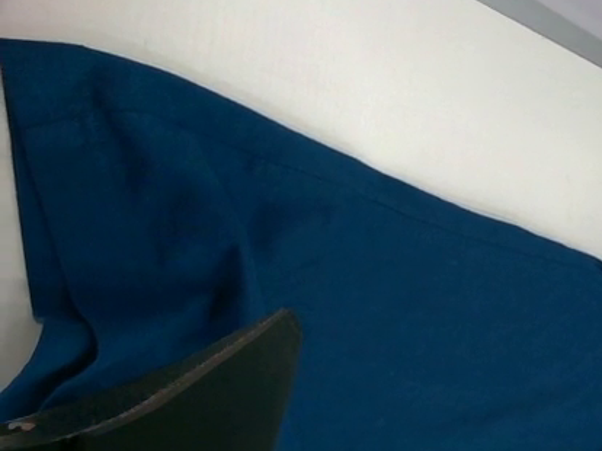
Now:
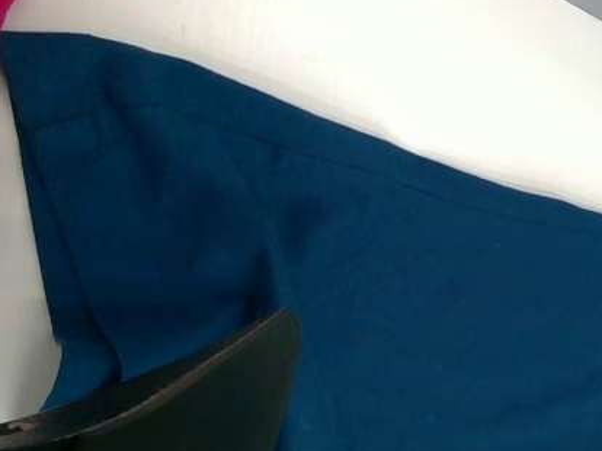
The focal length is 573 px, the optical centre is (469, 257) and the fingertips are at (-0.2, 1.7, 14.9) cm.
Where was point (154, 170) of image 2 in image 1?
[136, 170]
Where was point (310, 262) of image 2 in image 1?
[276, 263]
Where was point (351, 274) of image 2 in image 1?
[314, 277]
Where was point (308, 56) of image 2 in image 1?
[281, 73]
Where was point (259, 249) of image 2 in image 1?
[230, 247]
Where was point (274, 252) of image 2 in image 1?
[244, 251]
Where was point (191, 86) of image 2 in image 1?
[174, 95]
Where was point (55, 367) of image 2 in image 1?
[34, 342]
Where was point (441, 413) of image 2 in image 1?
[391, 418]
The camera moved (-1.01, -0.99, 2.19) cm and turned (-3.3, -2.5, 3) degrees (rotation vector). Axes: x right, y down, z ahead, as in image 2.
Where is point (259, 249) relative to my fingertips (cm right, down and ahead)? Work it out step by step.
Same point in image 1: (230, 247)
Lens distortion: small
With the camera's turn undone = (230, 247) rotated by (3.3, 2.5, -3) degrees = (257, 226)
Disparity in y = 226 - 249 = -23 px
Pixels from centre = 226 - 257 = -31 px
Depth = (focal length · move down - pixels from centre · move ahead) / disparity = (573 · (-0.99) - (-31) · 2.19) / (-23) = (-567.27 - (-67.89)) / (-23) = -499.38 / (-23) = 21.7 cm
Right of the camera = (x - centre x) · depth / focal length = (259 - 469) · 21.7 / 573 = -8.0 cm
Down from the camera = (y - centre y) · depth / focal length = (249 - 257) · 21.7 / 573 = -0.3 cm
From the fingertips = (right, down, depth) - fingertips = (-8.0, -0.3, 21.7) - (-0.2, 1.7, 14.9) = (-7.8, -2.0, 6.8) cm
Would closing now pinch that exact spot? no
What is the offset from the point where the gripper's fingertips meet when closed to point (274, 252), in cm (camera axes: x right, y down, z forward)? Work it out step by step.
Same point in image 1: (244, 251)
Lens distortion: small
With the camera's turn undone = (244, 251) rotated by (3.3, 2.5, -3) degrees = (271, 229)
Disparity in y = 229 - 252 = -23 px
Pixels from centre = 229 - 257 = -28 px
Depth = (focal length · move down - pixels from centre · move ahead) / disparity = (573 · (-0.99) - (-28) · 2.19) / (-23) = (-567.27 - (-61.32)) / (-23) = -505.95 / (-23) = 22.0 cm
Right of the camera = (x - centre x) · depth / focal length = (274 - 469) · 22.0 / 573 = -7.5 cm
Down from the camera = (y - centre y) · depth / focal length = (252 - 257) · 22.0 / 573 = -0.2 cm
From the fingertips = (right, down, depth) - fingertips = (-7.5, -0.2, 22.0) - (-0.2, 1.7, 14.9) = (-7.3, -1.9, 7.1) cm
Would closing now pinch that exact spot? no
